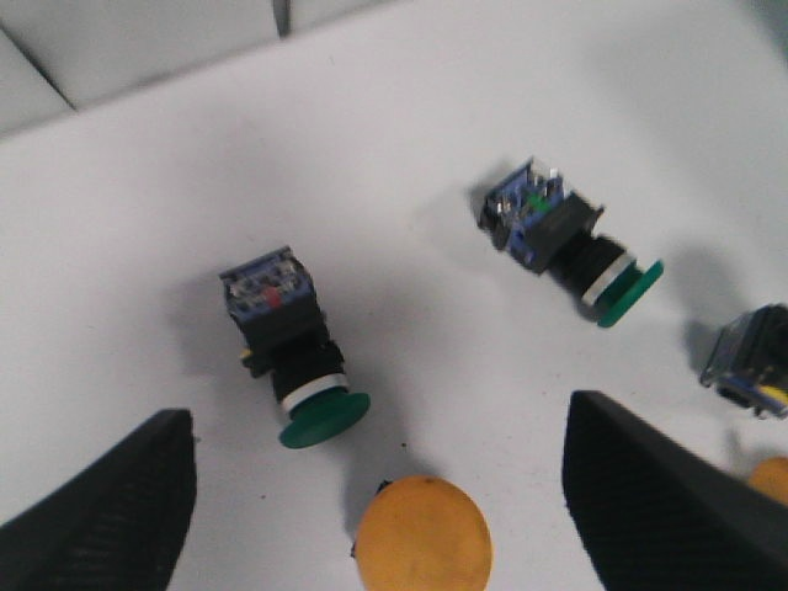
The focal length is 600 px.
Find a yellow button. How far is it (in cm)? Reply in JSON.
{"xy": [422, 541], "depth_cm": 17.6}
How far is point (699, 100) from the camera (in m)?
0.329
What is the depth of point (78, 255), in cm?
28.2
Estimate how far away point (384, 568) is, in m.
0.174
